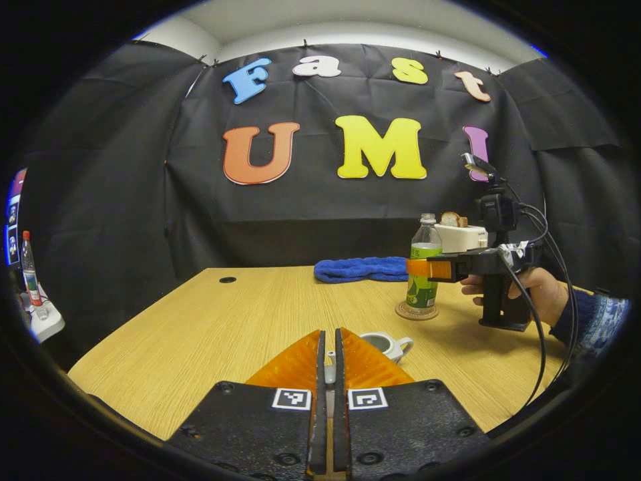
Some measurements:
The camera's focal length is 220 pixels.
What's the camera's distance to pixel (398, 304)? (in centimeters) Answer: 40.2 centimetres
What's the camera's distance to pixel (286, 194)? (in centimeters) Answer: 71.5 centimetres
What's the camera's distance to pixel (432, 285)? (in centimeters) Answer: 33.3 centimetres
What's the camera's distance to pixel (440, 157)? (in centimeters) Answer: 67.8 centimetres
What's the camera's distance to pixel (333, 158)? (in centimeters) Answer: 70.7 centimetres
